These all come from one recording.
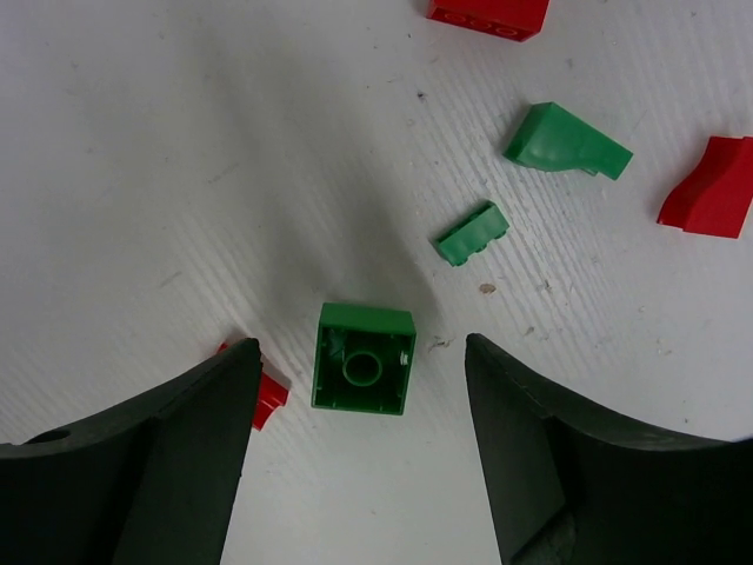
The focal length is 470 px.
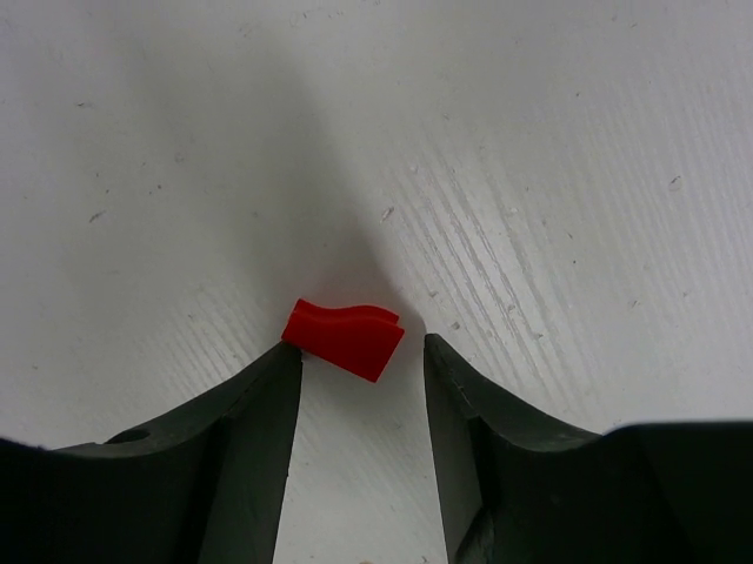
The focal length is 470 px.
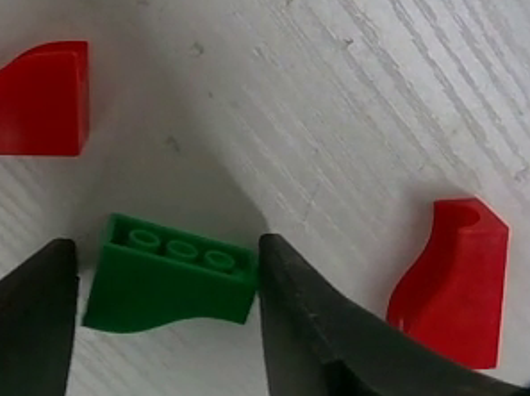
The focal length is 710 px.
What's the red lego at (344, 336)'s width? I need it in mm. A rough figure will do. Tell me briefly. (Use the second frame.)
The real width of the red lego at (344, 336) is roughly 19 mm.
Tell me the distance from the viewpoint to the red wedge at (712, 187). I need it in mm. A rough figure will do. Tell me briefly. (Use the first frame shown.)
From the lens, the red wedge at (712, 187) is about 148 mm away.
